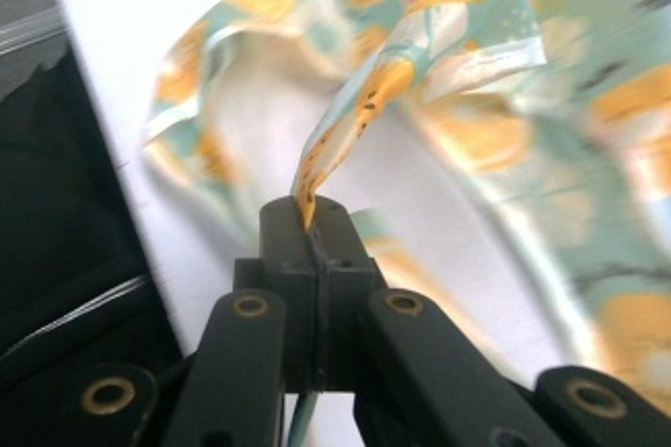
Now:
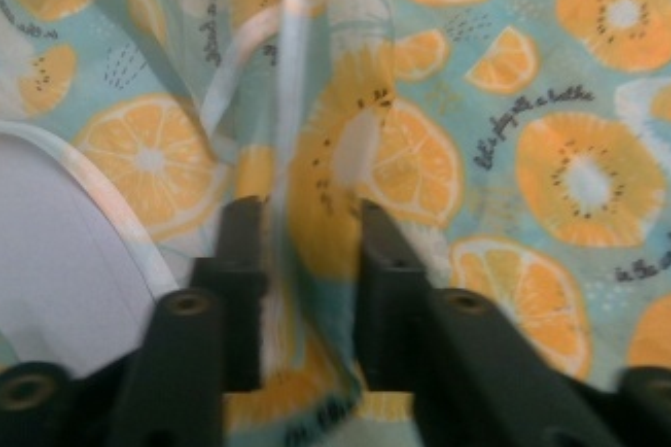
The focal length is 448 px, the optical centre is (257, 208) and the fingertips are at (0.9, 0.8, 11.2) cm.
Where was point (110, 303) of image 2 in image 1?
[445, 215]
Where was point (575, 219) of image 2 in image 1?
out of view
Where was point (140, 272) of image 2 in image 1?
[466, 195]
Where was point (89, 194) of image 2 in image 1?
[417, 135]
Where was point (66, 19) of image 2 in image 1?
[376, 8]
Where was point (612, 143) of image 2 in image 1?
out of view
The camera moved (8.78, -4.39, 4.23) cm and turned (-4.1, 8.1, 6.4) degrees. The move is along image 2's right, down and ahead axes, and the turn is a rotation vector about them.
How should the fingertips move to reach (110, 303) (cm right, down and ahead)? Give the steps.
In image 1: (445, 215)
Lens distortion: small
Corrected for the turn = (445, 215) rotated by (4.1, -8.1, -6.4) degrees = (373, 167)
Disparity in x = 373 - 110 = 263 px
Pixels from centre = 373 - 257 = 116 px
Depth = (focal length * move right - pixels from centre * move ahead) / disparity = (448 * 8.78 - 116 * 4.23) / 263 = (3933.44 - 490.68) / 263 = 3442.76 / 263 = 13.1 cm
Right of the camera = (x - centre x) * depth / focal length = (110 - 257) * 13.1 / 448 = -4.3 cm
Down from the camera = (y - centre y) * depth / focal length = (303 - 208) * 13.1 / 448 = 2.8 cm
From the fingertips = (right, down, depth) - fingertips = (-4.3, 2.8, 13.1) - (0.9, 0.8, 11.2) = (-5.2, 2.0, 1.9) cm
Would closing now pinch that exact spot? no
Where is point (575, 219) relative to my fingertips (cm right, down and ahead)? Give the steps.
In image 1: out of view, so can't triangulate
Depth by eye ≈ 13.8 cm
Right of the camera = (x - centre x) * depth / focal length = (575 - 257) * 13.8 / 448 = 9.8 cm
Down from the camera = (y - centre y) * depth / focal length = (219 - 208) * 13.8 / 448 = 0.3 cm
From the fingertips = (right, down, depth) - fingertips = (9.8, 0.3, 13.8) - (0.9, 0.8, 11.2) = (8.9, -0.5, 2.6) cm
Would closing now pinch that exact spot? no
